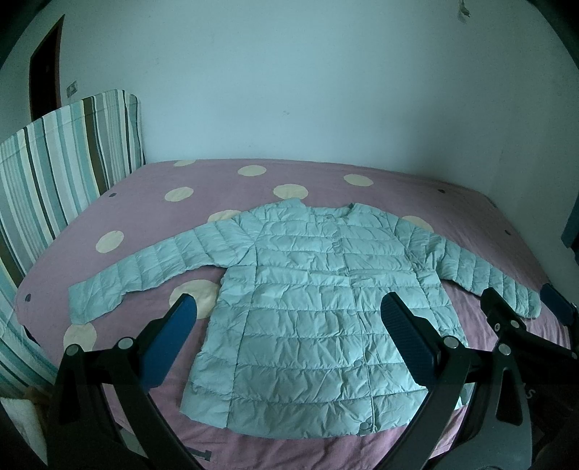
Operator: Could you tell me how far apart the surface at (x=275, y=106) and the bed at (x=326, y=181) really are? Tell me briefly.
Robot: Straight-line distance, the surface at (x=275, y=106) to the bed at (x=326, y=181): 37.8 centimeters.
Operator: Need depth of the bed at (x=326, y=181) from the camera. Tell me briefly.
Robot: The bed at (x=326, y=181) has a depth from the camera of 76.2 centimeters.
Operator: Looking at this photo, what's the depth of the surface at (x=160, y=363)? Tell me briefly.
Robot: Along the camera's viewing axis, the surface at (x=160, y=363) is 6.6 centimeters out.
